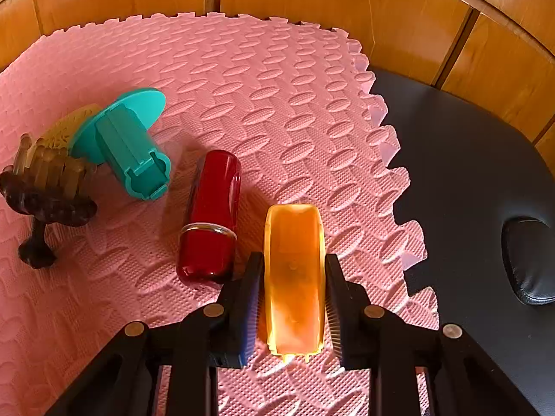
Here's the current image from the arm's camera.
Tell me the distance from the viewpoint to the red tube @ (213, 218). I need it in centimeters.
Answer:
11.4 centimeters.
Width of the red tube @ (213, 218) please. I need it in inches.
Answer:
0.9 inches.
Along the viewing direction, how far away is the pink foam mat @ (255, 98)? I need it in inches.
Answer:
8.1 inches.
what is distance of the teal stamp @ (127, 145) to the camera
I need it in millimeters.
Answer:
115 millimeters.
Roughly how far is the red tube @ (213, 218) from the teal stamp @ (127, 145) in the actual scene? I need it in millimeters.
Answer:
61 millimeters.
